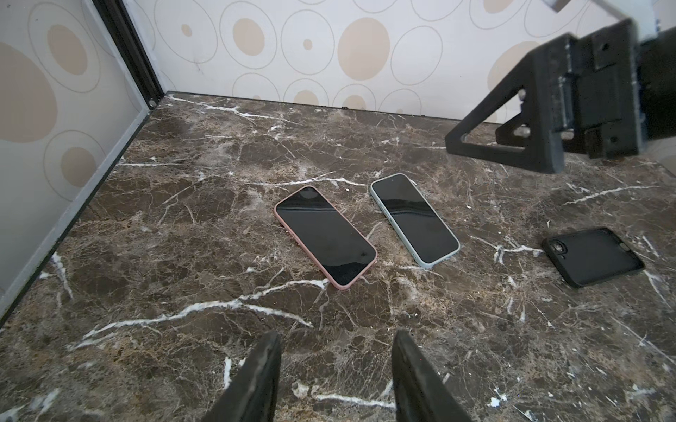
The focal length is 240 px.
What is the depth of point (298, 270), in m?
0.303
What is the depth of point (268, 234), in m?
0.327
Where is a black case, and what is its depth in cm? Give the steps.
Position in the image: (593, 255)
Edge pixels: (586, 229), (599, 282)
Span in the image = sqrt((599 - 586)^2 + (282 - 229)^2) = 55 px
Real span ≈ 8.8 cm
Depth = focal length * real span / span in the image = 240 * 8.8 / 55 = 38.4 cm
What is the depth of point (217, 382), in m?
0.229
